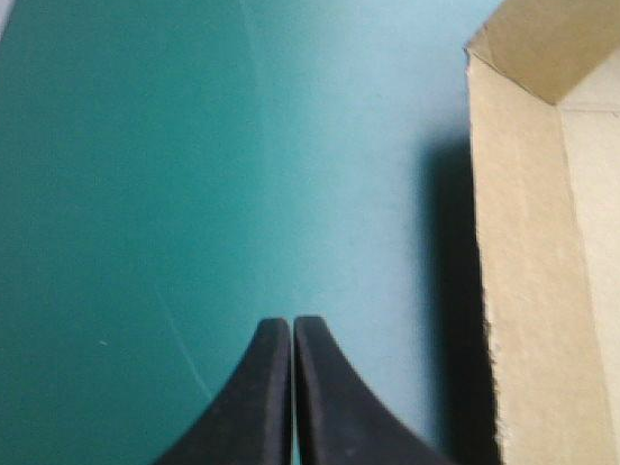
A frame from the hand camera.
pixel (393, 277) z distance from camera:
33.2cm.
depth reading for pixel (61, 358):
30.1cm.
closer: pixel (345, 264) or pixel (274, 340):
Pixel (274, 340).
